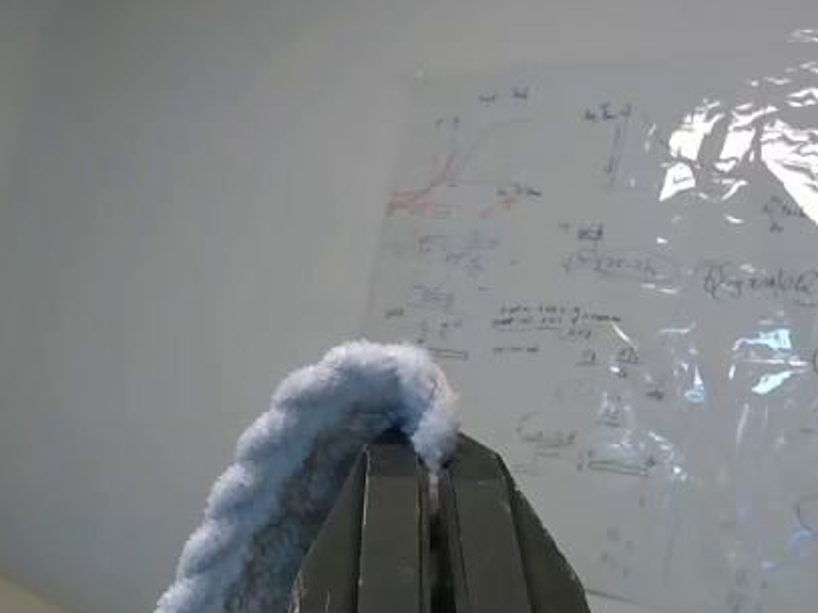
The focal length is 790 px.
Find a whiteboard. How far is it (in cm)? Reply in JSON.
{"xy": [696, 288], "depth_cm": 128.3}
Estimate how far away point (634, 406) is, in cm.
129.7
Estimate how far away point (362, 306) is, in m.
1.61
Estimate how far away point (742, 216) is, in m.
1.27
